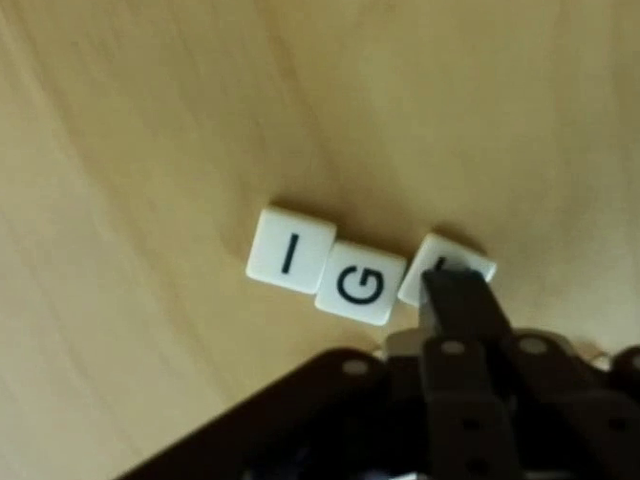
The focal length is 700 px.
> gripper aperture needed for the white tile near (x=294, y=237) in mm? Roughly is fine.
18
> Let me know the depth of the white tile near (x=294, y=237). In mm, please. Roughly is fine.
169
